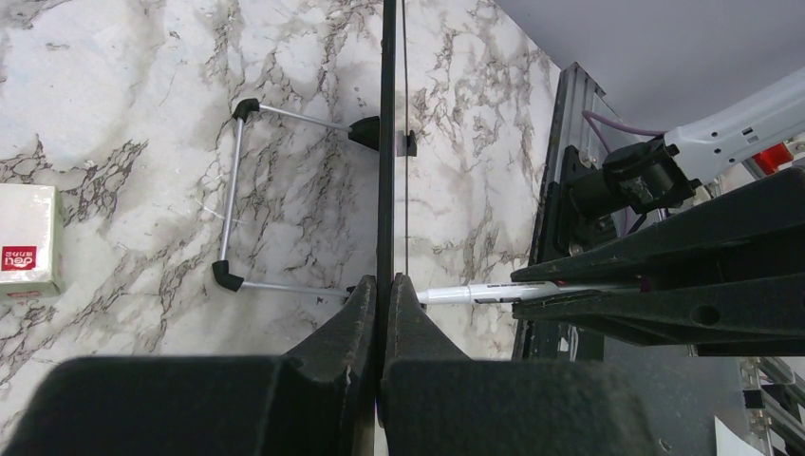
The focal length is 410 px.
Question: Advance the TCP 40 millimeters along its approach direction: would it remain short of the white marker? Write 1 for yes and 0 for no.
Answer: 0

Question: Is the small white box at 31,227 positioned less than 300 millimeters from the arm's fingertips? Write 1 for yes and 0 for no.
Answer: 1

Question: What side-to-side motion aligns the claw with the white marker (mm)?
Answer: 49 millimeters to the right

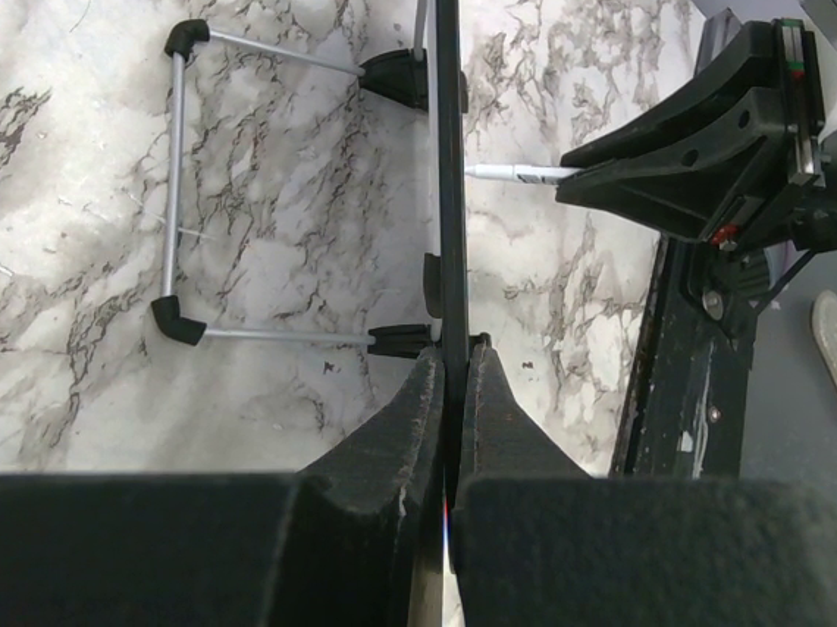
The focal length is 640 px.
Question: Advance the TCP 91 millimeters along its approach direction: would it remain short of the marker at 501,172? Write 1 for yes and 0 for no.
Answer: 1

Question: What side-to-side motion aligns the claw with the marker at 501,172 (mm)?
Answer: 14 millimeters to the right

